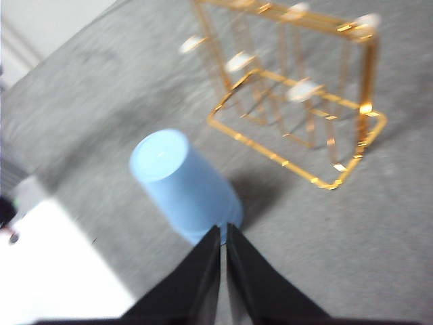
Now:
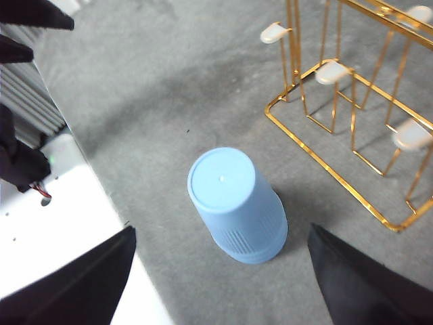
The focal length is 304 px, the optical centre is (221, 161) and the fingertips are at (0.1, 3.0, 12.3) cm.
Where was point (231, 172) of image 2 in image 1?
[168, 147]
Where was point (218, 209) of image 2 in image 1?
[158, 177]
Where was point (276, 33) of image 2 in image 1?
[193, 43]
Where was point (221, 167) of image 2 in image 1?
[159, 146]
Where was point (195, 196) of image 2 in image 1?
[140, 174]
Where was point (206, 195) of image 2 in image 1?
[149, 170]
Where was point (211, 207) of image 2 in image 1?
[152, 176]
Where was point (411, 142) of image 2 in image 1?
[304, 94]
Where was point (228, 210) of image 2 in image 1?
[166, 176]
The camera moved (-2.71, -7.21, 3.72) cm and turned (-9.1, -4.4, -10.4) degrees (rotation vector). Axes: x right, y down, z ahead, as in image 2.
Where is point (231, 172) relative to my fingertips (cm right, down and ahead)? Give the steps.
Match in image 1: (168, 147)
Lens distortion: small
Without the rotation = (168, 147) rotated by (9.1, 4.4, 10.4) degrees = (199, 91)
Shift in y = 91 - 172 = -81 px
Pixels from centre = 91 - 161 = -70 px
Depth = (focal length × move down - pixels from centre × move ahead) / shift = (304 × (-7.21) - (-70) × 3.72) / (-81) = (-2191.84 - (-260.4)) / (-81) = -1931.44 / (-81) = 23.8 cm
Right of the camera = (x - centre x) × depth / focal length = (231 - 221) × 23.8 / 304 = 0.8 cm
Down from the camera = (y - centre y) × depth / focal length = (172 - 161) × 23.8 / 304 = 0.9 cm
From the fingertips = (right, down, depth) - fingertips = (0.8, 0.9, 23.8) - (0.1, 3.0, 12.3) = (0.7, -2.1, 11.5) cm
Would the fingertips close on that exact spot? no
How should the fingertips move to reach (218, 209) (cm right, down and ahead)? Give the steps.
Match in image 1: (158, 177)
Lens distortion: small
Without the rotation = (158, 177) rotated by (9.1, 4.4, 10.4) degrees = (184, 119)
Shift in y = 119 - 209 = -90 px
Pixels from centre = 119 - 161 = -42 px
Depth = (focal length × move down - pixels from centre × move ahead) / shift = (304 × (-7.21) - (-42) × 3.72) / (-90) = (-2191.84 - (-156.24)) / (-90) = -2035.6 / (-90) = 22.6 cm
Right of the camera = (x - centre x) × depth / focal length = (218 - 221) × 22.6 / 304 = -0.2 cm
Down from the camera = (y - centre y) × depth / focal length = (209 - 161) × 22.6 / 304 = 3.6 cm
From the fingertips = (right, down, depth) - fingertips = (-0.2, 3.6, 22.6) - (0.1, 3.0, 12.3) = (-0.3, 0.6, 10.3) cm
Would the fingertips close on that exact spot? no
